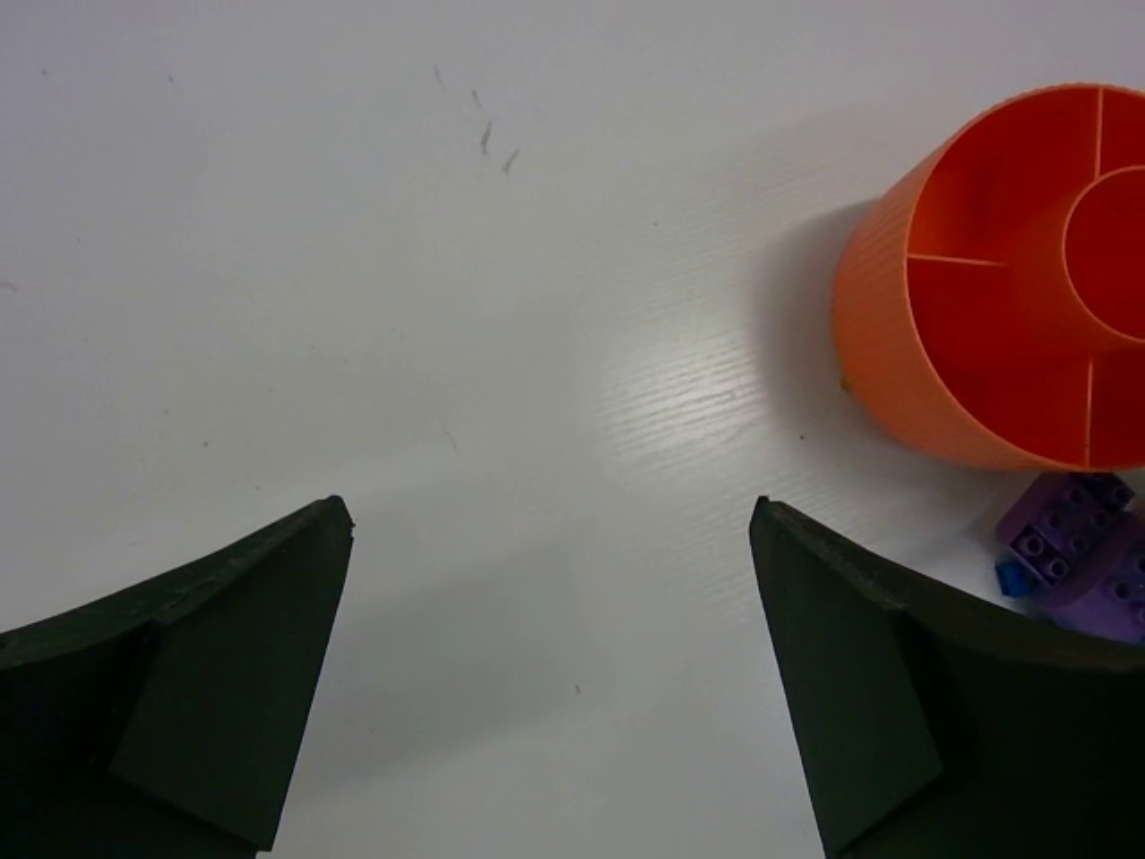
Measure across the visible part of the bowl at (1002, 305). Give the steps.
Actual size ≈ 14.4 cm
Edge pixels: (987, 111), (987, 467)
Apparent size = 467 - 111 = 356 px
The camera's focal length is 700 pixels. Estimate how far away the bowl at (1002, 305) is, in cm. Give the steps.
Depth = focal length × actual size / apparent size = 700 × 14.4 / 356 = 28.3 cm
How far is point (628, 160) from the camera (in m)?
0.35
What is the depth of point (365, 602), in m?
0.33
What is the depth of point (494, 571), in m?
0.34
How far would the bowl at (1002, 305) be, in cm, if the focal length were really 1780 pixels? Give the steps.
Depth = focal length × actual size / apparent size = 1780 × 14.4 / 356 = 72.0 cm
